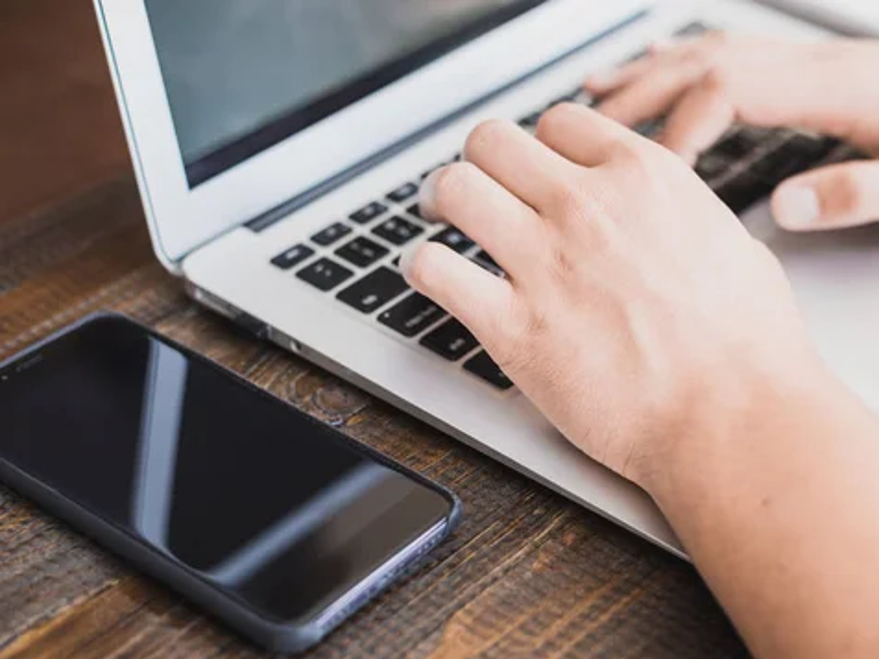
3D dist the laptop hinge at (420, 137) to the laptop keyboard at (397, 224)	7.2 cm
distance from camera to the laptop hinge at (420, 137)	80.4 cm
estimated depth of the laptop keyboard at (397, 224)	74.5 cm
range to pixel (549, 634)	61.4 cm
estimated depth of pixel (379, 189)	76.7 cm
